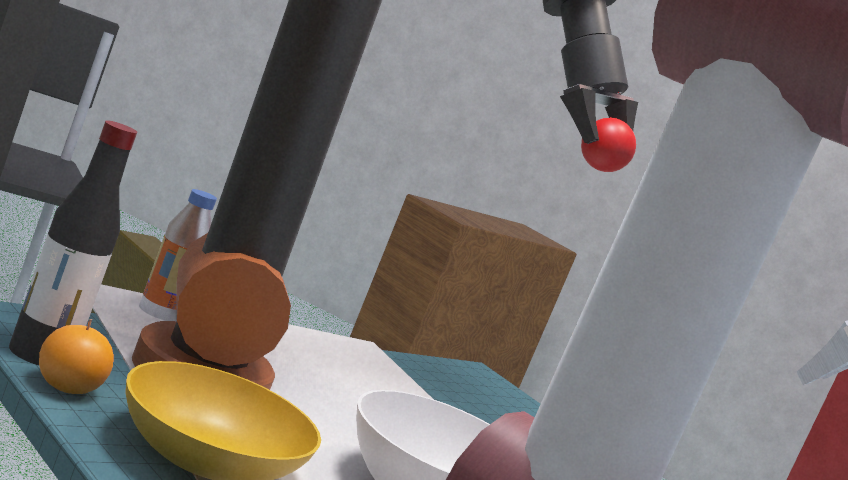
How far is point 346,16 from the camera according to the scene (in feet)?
3.493

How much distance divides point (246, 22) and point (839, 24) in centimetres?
410.9

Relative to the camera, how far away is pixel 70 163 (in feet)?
10.049

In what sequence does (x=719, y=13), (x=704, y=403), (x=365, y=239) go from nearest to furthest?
1. (x=719, y=13)
2. (x=704, y=403)
3. (x=365, y=239)

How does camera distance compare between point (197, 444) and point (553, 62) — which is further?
point (553, 62)

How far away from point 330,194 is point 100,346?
342.3 centimetres

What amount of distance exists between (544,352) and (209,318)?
125.34 inches

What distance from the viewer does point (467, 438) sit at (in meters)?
1.173

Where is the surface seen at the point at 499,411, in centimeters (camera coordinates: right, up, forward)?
(9.8, -22.2, 148.2)

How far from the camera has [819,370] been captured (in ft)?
3.077

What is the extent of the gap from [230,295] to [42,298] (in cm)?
17.0

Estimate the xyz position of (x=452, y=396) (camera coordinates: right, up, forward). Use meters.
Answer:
(0.036, -0.200, 1.465)

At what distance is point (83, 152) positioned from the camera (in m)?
4.751

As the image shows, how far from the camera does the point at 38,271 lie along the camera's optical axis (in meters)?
1.047

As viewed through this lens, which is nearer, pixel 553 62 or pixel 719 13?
pixel 719 13

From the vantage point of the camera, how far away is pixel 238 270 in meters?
1.087

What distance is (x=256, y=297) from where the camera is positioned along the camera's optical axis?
109.7cm
